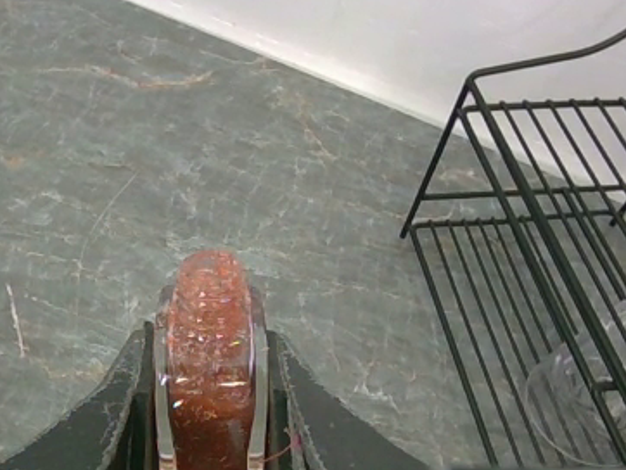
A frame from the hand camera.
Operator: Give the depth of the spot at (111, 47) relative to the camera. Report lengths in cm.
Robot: The spot at (111, 47) sits 70.2 cm from the camera.
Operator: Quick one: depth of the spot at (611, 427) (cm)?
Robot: The spot at (611, 427) sits 35.0 cm from the camera.
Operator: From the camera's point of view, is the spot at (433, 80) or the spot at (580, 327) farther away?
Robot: From the camera's viewpoint, the farther of the spot at (580, 327) and the spot at (433, 80) is the spot at (433, 80).
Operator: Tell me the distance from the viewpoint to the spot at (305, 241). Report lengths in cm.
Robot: The spot at (305, 241) has a depth from the camera of 57.3 cm.
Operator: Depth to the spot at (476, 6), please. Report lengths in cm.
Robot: From where the picture was taken, the spot at (476, 6) is about 63.1 cm away.
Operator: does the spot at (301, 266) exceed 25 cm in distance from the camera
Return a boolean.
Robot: True
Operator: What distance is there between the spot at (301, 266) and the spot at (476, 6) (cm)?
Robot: A straight line from the spot at (301, 266) to the spot at (476, 6) would be 28.8 cm long.
